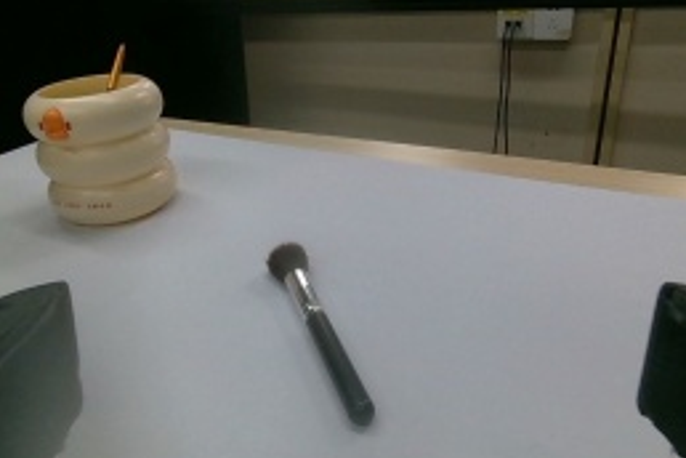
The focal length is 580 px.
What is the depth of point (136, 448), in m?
0.24
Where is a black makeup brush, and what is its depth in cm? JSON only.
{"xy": [317, 331], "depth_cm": 28.9}
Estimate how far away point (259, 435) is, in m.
0.24
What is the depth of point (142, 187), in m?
0.44
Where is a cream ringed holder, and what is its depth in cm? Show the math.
Pixel: (99, 147)
Opposite edges: (40, 165), (166, 133)
Size in pixels = sqrt((166 - 40)^2 + (165 - 133)^2) = 130 px
Physical size: about 9.6 cm
Distance = focal length * physical size / size in pixels = 580 * 9.6 / 130 = 42.8 cm
